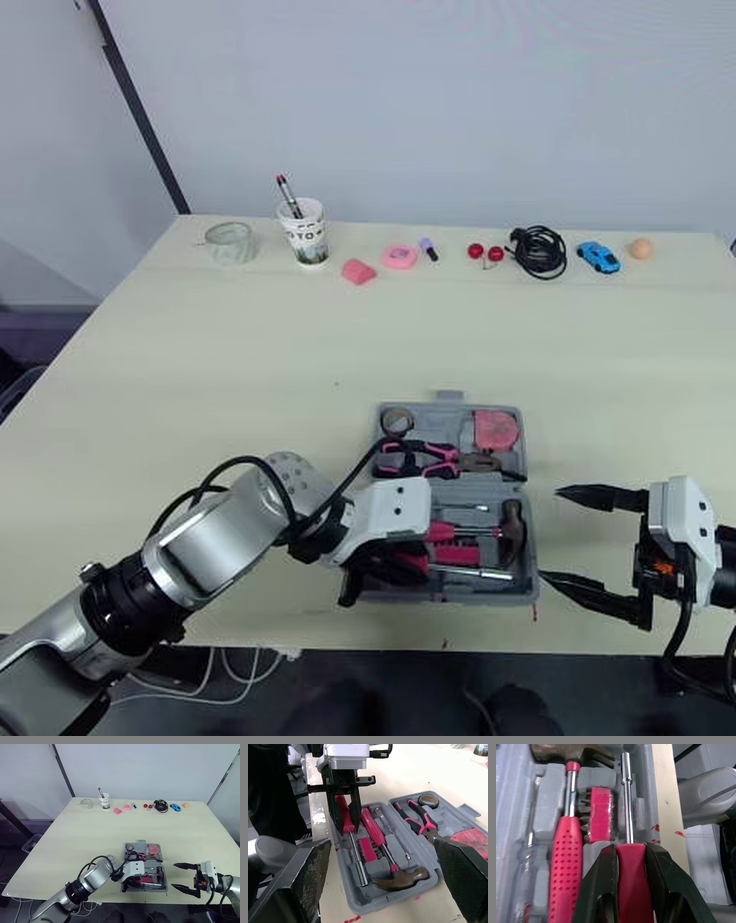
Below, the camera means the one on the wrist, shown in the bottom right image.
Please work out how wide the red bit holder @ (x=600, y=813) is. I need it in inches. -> 0.7 inches or so.
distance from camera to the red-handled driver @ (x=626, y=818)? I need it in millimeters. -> That's 108 millimeters.
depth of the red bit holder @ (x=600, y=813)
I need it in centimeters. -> 11.8 centimeters or so.
